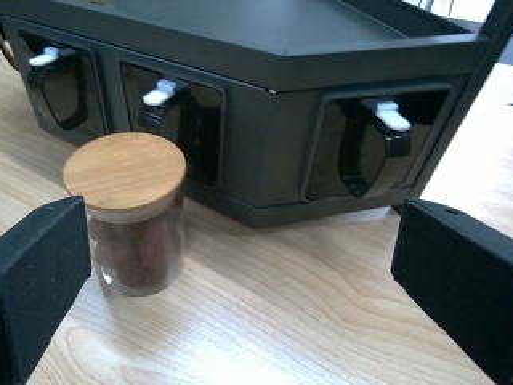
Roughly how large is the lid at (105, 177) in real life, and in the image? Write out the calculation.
Real size ≈ 5.6 cm
Opposite edges: (63, 177), (183, 177)
Size in pixels = 183 - 63 = 120 px
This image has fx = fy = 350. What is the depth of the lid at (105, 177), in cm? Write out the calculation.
Depth = focal length × real size / size in pixels = 350 × 5.6 / 120 = 16.3 cm
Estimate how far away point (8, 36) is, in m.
0.256
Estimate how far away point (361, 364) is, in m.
0.173
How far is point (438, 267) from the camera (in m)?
0.082
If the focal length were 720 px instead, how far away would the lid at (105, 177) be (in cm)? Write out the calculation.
Depth = focal length × real size / size in pixels = 720 × 5.6 / 120 = 33.6 cm
